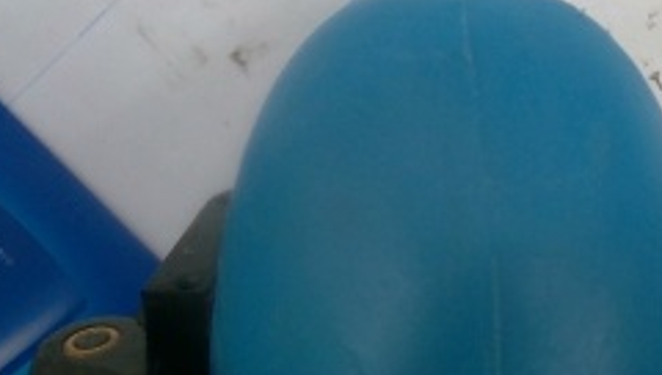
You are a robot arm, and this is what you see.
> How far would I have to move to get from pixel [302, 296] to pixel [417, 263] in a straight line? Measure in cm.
~1.4cm
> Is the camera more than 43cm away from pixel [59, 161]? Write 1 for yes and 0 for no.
0
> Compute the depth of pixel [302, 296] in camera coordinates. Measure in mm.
Its depth is about 68mm.
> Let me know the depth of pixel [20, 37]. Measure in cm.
Pixel [20, 37] sits about 21.3cm away.
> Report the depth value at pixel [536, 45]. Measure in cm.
8.0cm.
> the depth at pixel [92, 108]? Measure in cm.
Roughly 21.9cm from the viewpoint.
